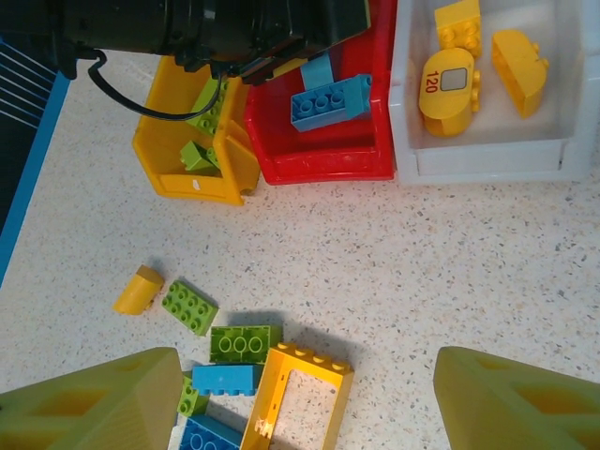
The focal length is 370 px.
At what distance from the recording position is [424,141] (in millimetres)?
310

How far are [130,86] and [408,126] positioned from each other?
0.459 meters

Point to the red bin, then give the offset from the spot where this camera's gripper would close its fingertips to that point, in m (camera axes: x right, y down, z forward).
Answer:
(319, 159), offset (0.014, -0.093, 0.217)

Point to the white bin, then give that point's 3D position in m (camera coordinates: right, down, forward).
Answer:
(487, 157), at (0.128, -0.049, 0.251)

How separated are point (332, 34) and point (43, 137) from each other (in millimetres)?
628

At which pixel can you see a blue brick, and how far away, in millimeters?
[330,101], 348 millimeters

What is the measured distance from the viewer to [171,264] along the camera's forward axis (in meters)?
0.413

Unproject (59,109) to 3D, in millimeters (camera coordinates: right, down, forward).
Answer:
(-428, -212, 642)

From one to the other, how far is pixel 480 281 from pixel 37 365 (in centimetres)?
53.4

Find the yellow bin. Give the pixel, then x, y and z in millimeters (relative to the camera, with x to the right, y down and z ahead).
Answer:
(169,178), at (-139, -53, 386)

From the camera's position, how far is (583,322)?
0.237m

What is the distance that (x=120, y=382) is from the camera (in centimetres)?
7.1

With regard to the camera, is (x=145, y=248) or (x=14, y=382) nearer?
(x=145, y=248)

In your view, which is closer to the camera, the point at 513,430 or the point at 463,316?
the point at 513,430

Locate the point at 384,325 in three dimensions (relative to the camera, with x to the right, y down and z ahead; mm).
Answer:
(67, 77, 293)

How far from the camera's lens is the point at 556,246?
0.835 feet

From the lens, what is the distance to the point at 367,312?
0.988ft

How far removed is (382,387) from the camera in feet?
0.922

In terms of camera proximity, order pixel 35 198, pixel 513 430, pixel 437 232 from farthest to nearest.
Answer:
pixel 35 198 → pixel 437 232 → pixel 513 430

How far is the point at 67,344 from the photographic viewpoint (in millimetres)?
456

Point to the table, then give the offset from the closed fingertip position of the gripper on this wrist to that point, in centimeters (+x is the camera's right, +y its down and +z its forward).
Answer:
[450, 272], offset (11.3, -0.1, 18.8)

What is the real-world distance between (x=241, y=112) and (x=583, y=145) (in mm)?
260
